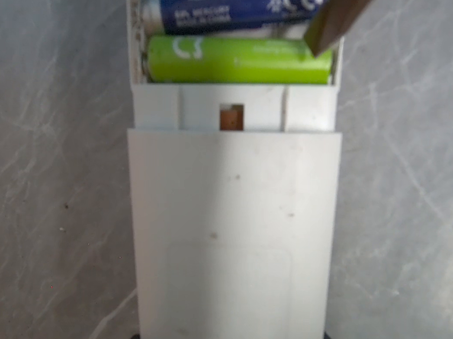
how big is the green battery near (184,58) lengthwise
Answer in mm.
43
